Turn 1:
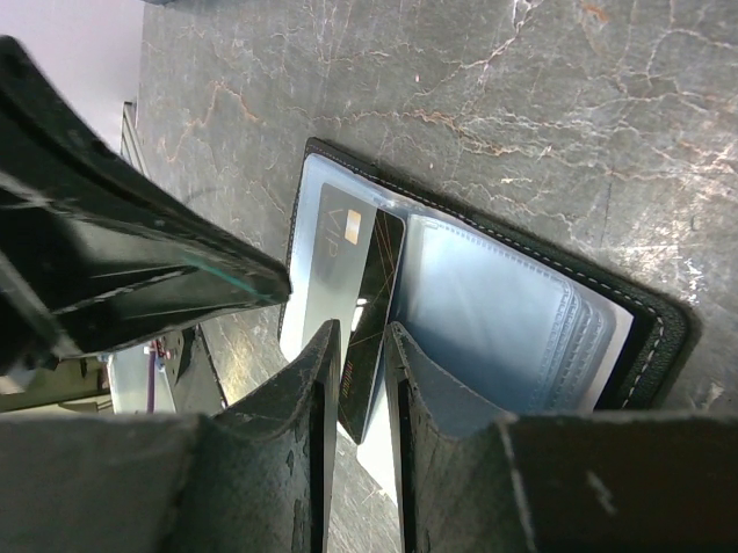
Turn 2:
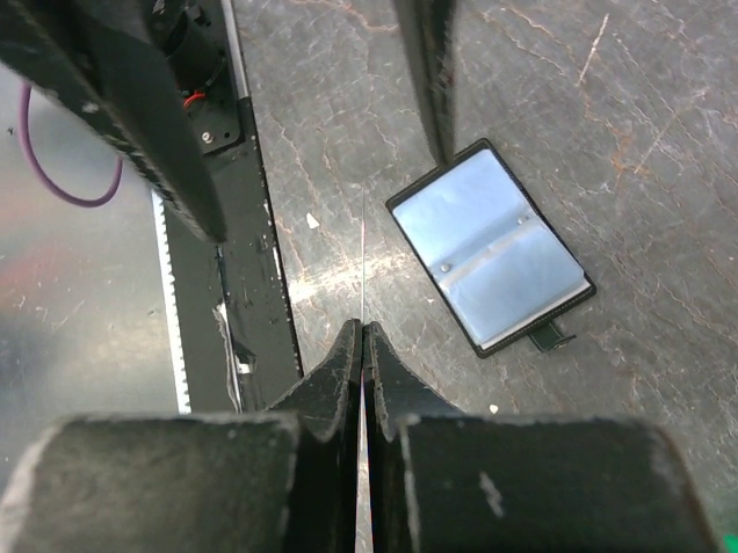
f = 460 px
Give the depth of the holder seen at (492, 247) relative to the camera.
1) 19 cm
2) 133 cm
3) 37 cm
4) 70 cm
3

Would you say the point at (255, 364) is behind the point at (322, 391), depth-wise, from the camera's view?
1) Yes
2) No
1

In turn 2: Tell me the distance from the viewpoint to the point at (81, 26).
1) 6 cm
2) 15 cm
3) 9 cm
3

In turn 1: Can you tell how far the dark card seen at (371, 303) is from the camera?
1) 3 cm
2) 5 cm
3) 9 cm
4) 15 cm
4

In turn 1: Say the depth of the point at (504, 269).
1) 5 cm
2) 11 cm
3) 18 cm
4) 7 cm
2

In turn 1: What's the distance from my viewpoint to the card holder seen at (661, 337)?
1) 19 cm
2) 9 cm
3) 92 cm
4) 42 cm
2

